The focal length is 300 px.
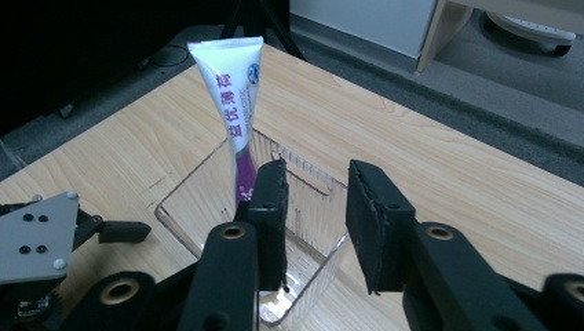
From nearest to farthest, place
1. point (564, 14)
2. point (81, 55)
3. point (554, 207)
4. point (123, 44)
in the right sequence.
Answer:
point (554, 207), point (564, 14), point (81, 55), point (123, 44)

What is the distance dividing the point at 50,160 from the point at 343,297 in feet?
1.246

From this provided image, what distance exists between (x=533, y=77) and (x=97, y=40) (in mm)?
1871

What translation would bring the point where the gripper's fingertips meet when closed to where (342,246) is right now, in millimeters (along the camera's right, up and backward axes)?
(21, -41, -65)

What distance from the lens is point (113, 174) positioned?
1.149ft

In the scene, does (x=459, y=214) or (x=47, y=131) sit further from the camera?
(x=47, y=131)

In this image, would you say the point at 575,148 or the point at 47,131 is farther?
the point at 47,131

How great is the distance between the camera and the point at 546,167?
1020 mm

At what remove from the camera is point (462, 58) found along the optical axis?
1396 millimetres

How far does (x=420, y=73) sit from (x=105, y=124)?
4.306ft

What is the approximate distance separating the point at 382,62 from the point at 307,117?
1185 mm

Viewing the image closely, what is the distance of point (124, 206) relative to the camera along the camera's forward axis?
0.323 meters

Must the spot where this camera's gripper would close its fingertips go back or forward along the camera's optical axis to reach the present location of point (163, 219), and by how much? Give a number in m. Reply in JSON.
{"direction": "forward", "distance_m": 0.084}

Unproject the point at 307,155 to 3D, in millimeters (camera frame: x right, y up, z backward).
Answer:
(19, 12, -356)

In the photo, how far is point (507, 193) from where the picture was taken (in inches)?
12.17

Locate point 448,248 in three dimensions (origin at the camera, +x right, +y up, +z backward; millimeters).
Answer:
(33, -17, -62)

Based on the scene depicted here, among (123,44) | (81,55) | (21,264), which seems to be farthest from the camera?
(123,44)

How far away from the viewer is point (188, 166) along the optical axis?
13.83 inches

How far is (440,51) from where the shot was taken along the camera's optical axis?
1.435m

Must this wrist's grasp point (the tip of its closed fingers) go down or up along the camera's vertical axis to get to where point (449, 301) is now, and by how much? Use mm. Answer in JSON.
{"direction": "down", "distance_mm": 17}

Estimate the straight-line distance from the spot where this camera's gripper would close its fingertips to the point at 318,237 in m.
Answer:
0.158

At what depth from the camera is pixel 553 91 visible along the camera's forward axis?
4.033ft

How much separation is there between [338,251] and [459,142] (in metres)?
0.258

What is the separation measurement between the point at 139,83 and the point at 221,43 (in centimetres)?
152.4

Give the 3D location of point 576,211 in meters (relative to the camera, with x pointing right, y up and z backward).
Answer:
(0.281, -0.046, -0.293)

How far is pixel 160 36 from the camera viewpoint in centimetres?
144.6

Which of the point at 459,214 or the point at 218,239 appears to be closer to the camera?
the point at 218,239
